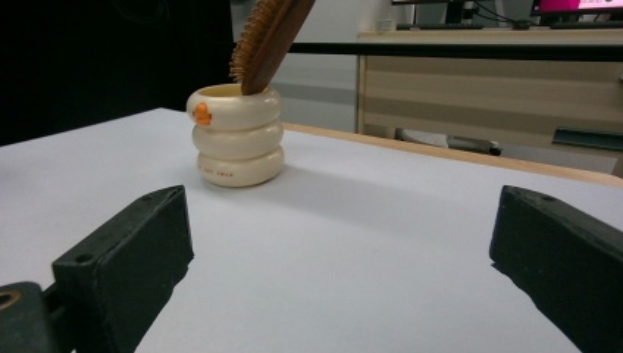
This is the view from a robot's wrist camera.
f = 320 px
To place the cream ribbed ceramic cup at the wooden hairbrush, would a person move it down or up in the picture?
up

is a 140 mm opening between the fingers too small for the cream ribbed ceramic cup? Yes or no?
No.

